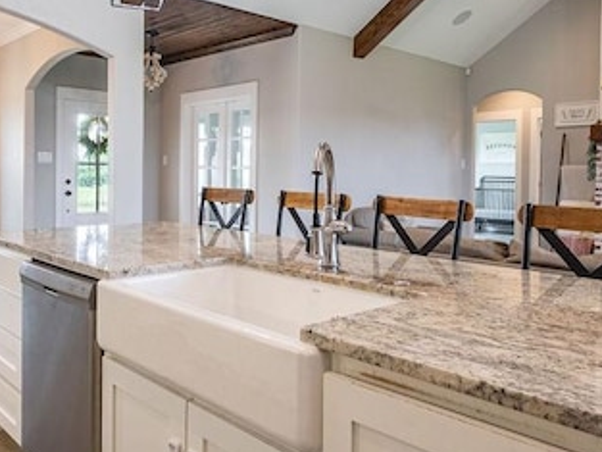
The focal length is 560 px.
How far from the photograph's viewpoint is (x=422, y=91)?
686 cm

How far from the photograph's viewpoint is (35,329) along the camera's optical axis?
207 cm

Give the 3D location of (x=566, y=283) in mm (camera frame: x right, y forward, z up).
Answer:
(768, 1757, -160)

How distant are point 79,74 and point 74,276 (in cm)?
554

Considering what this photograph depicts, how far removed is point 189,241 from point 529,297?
1423 mm

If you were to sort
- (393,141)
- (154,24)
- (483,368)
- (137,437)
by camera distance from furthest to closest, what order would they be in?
(393,141)
(154,24)
(137,437)
(483,368)

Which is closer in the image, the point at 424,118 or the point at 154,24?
the point at 154,24

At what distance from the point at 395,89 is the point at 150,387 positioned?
5520mm

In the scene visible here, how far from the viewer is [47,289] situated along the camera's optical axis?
1970 mm

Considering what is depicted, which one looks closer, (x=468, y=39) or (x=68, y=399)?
(x=68, y=399)

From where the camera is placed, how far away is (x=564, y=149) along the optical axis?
6.92 m

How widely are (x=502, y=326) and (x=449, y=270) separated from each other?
65 centimetres

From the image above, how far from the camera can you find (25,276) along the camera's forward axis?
6.88 feet

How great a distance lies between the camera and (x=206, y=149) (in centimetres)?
649

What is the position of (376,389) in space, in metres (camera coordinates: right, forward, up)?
(0.13, 1.05, -0.29)

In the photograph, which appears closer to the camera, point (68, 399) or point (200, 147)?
point (68, 399)

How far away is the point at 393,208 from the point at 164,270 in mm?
1051

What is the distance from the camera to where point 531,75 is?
23.3 ft

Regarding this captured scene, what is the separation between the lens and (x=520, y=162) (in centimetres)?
745

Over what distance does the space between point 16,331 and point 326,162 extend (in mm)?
1503

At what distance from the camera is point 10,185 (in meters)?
6.12

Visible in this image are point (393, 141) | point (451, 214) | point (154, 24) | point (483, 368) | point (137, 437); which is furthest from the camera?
point (393, 141)

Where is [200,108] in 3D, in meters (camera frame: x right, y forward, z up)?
(-1.21, 6.47, 1.41)
